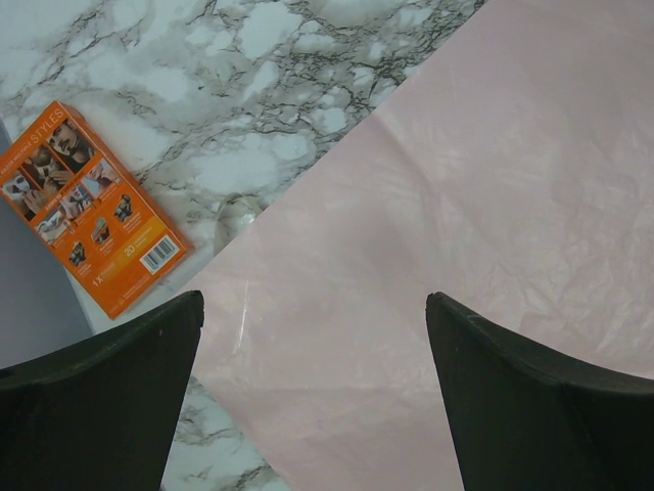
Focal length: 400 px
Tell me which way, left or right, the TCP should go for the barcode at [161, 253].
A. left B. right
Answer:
A. left
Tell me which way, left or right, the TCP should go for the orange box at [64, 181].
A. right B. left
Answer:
B. left
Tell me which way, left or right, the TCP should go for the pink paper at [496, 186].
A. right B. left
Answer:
A. right
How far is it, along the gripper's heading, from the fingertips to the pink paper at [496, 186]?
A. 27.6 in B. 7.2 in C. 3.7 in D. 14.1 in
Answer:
B. 7.2 in
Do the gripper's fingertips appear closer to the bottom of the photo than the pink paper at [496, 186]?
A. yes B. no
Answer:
A. yes
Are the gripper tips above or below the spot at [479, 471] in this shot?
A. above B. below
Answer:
A. above
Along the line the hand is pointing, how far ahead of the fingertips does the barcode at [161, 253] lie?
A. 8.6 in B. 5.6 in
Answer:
B. 5.6 in
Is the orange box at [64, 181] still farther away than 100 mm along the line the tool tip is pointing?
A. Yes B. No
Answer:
A. Yes
